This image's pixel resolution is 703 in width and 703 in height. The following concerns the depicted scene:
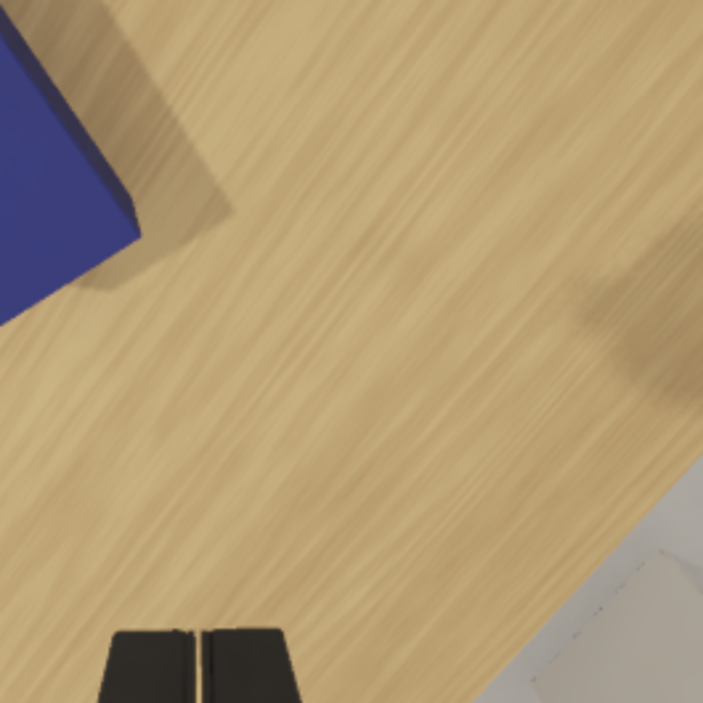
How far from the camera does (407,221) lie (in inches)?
12.75

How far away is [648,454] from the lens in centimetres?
41.2

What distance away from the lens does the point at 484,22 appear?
0.298m

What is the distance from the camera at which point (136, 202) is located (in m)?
0.288

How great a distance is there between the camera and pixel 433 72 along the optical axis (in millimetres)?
301

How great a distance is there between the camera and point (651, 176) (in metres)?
0.347

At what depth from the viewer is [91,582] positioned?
13.96 inches
